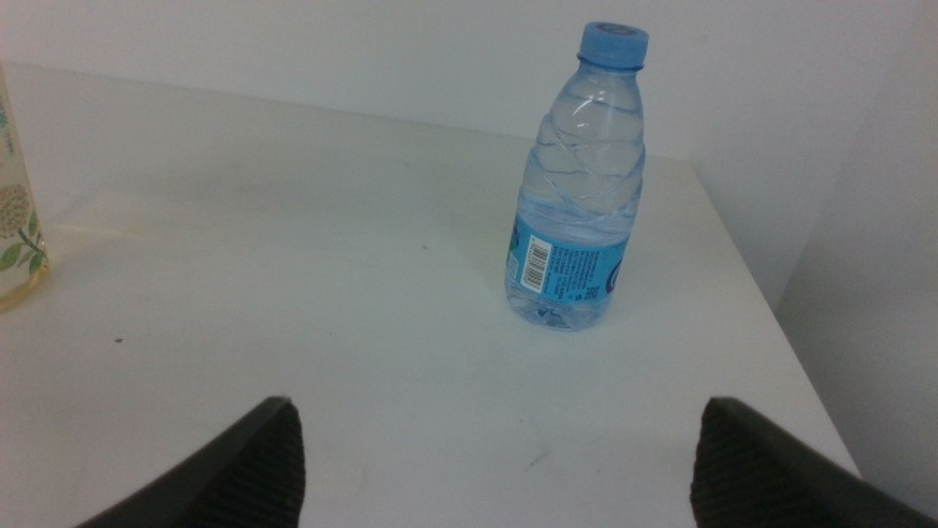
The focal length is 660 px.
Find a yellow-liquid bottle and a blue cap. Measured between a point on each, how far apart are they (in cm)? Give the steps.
Yellow-liquid bottle: at (24, 258), depth ≈ 34.7 cm
Blue cap: at (613, 46), depth ≈ 30.5 cm
Offset in the image plane ≈ 31.4 cm
Depth offset = 34.7 - 30.5 = 4.2 cm
Distance = √(offset in the image plane² + depth offset²) = √(31.4² + 4.2²) = 31.7 cm
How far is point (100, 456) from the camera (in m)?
0.278
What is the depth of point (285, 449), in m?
0.107
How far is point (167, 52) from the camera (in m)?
0.610
